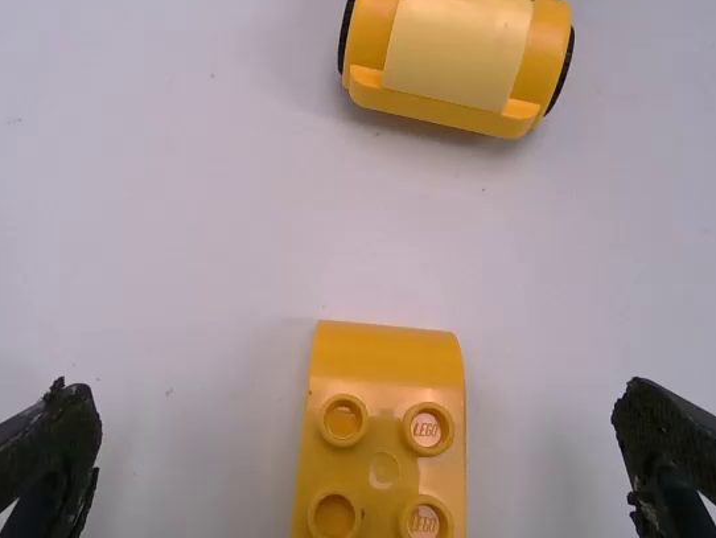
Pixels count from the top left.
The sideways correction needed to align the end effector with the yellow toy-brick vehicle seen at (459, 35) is 0.03 m to the right.
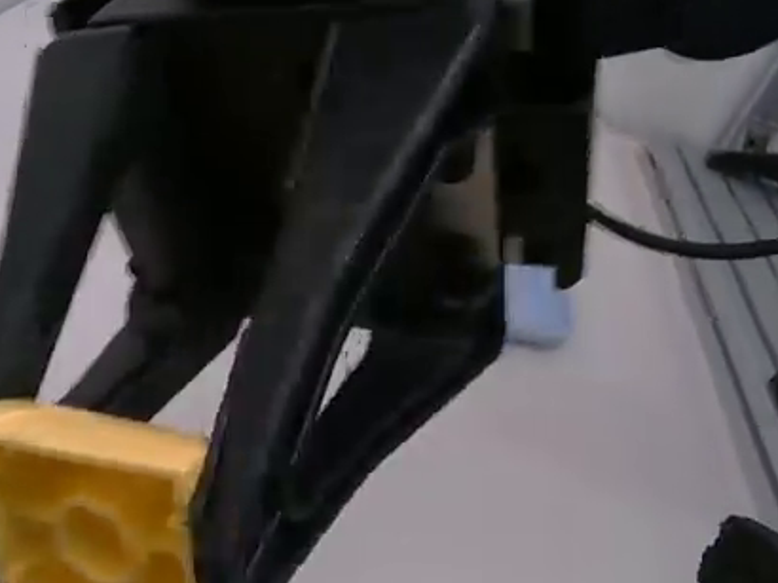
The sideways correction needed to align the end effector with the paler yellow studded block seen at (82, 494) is 0.03 m to the left.
